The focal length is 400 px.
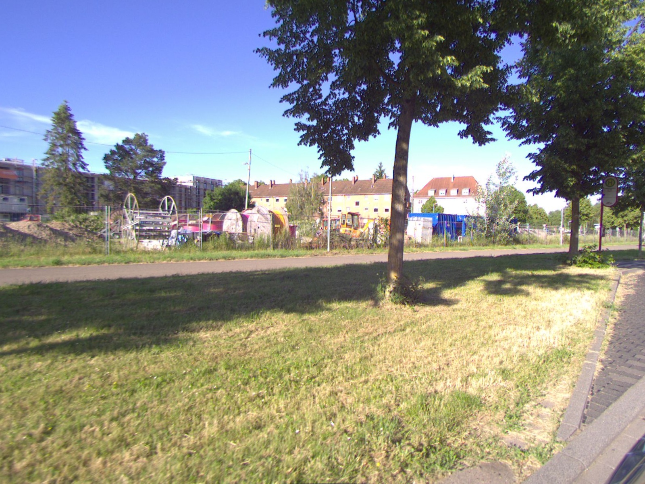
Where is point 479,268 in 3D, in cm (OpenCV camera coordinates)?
(517, 83, 1312)

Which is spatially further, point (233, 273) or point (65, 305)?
point (233, 273)

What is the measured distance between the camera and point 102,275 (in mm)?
10595

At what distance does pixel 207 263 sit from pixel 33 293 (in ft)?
20.8

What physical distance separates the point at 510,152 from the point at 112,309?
3402 cm

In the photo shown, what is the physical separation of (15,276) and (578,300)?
12.7 m

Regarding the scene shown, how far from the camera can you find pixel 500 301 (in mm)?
7747

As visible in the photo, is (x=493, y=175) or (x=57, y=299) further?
(x=493, y=175)

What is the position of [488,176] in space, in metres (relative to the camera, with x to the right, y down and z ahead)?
(14.45, -5.52, 34.46)

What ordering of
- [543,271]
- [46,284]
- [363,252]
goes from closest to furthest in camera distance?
[46,284] < [543,271] < [363,252]

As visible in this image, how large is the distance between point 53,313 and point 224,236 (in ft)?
37.3

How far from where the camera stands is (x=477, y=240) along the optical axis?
101ft

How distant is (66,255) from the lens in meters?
13.7

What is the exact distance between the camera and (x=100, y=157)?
225 feet

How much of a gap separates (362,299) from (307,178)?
7242 centimetres

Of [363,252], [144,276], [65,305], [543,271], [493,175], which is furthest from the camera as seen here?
[493,175]

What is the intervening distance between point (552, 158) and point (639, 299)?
224 inches

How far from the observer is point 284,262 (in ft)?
48.0

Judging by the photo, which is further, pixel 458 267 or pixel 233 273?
pixel 458 267

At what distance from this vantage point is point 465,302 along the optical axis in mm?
7867

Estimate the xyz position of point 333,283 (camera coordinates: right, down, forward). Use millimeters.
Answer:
(275, 965, 9620)

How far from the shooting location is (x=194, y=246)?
1685 centimetres

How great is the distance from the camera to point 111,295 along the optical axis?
7.92 meters
